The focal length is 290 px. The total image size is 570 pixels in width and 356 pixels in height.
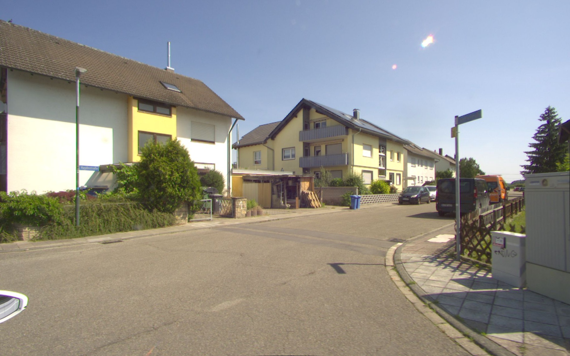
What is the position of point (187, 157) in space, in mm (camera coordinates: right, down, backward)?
(-4064, -1050, -12122)

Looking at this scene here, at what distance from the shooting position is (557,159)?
147ft

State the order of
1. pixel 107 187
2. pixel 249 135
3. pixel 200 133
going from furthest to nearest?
pixel 249 135, pixel 200 133, pixel 107 187

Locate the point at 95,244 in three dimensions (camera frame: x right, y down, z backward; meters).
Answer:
(-5.37, 1.65, -8.23)

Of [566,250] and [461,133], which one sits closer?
[566,250]

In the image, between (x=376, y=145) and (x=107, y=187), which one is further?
(x=376, y=145)

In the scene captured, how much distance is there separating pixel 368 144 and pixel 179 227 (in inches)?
967

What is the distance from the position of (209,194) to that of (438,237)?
12202 millimetres

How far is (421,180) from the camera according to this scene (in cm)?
4980

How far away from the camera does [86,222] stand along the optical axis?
31.6ft

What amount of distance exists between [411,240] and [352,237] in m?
1.72

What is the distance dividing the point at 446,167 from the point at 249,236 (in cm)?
6950

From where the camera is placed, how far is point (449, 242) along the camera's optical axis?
26.6 ft

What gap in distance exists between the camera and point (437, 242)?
8190mm

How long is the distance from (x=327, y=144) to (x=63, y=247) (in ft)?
88.0

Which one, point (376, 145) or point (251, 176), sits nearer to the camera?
point (251, 176)

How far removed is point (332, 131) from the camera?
2934cm

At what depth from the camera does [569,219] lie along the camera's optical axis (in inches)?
141

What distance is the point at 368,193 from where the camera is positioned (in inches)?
1028

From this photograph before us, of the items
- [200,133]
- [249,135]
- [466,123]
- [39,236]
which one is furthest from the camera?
[249,135]

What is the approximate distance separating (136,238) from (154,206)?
224 cm

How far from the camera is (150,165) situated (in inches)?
443

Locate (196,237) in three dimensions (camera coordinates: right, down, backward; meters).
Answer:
(-2.76, 1.64, -9.11)
